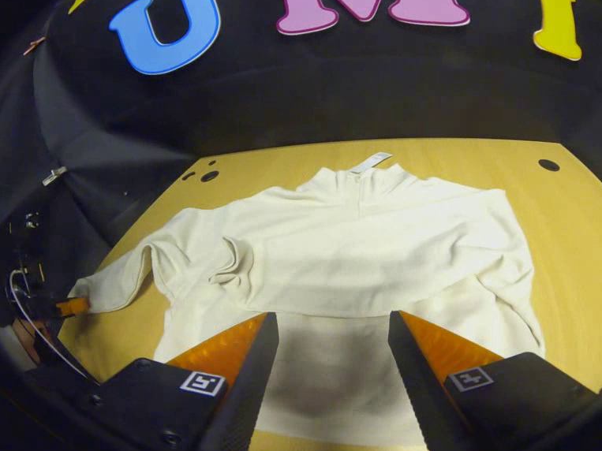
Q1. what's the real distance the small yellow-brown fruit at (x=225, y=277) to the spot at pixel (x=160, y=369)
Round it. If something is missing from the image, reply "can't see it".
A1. can't see it

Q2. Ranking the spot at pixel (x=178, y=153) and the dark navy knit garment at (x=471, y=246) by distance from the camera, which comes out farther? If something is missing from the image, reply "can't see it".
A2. can't see it

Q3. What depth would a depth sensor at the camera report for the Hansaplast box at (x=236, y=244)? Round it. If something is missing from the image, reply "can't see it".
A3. can't see it

